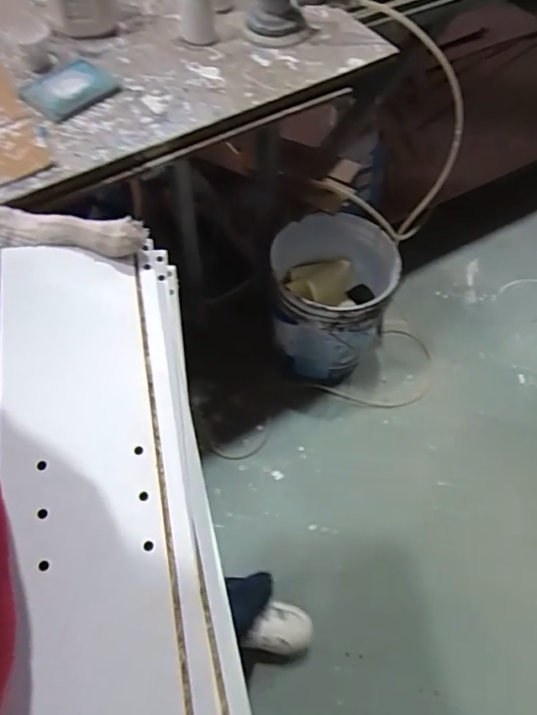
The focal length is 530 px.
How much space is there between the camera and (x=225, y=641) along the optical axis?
357 millimetres

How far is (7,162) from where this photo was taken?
0.68 metres

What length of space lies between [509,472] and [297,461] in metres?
0.55

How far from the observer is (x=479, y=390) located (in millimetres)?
1433

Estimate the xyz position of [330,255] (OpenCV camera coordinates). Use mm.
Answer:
(157, -258, 1328)

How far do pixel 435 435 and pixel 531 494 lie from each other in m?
0.28

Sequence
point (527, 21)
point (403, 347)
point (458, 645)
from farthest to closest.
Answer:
1. point (527, 21)
2. point (403, 347)
3. point (458, 645)

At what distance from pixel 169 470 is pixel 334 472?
38.77 inches

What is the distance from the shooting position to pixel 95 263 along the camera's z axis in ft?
1.41

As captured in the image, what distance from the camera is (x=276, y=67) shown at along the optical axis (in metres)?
0.82

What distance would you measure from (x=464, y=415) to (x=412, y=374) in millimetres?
169

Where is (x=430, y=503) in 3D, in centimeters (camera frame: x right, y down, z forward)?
(39.4, 35.4, 130.0)

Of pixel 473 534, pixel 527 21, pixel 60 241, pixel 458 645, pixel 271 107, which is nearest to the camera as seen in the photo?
pixel 60 241

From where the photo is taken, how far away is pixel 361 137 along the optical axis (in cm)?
124.7

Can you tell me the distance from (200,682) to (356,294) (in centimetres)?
116.9

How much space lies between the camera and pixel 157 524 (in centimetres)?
35.2

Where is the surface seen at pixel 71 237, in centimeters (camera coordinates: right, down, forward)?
(-16.1, -9.7, 42.5)

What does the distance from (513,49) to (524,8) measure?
0.12 metres

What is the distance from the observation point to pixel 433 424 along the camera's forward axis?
54.56 inches

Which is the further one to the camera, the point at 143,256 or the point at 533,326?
the point at 533,326

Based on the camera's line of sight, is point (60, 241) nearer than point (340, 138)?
Yes

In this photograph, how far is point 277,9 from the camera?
818mm
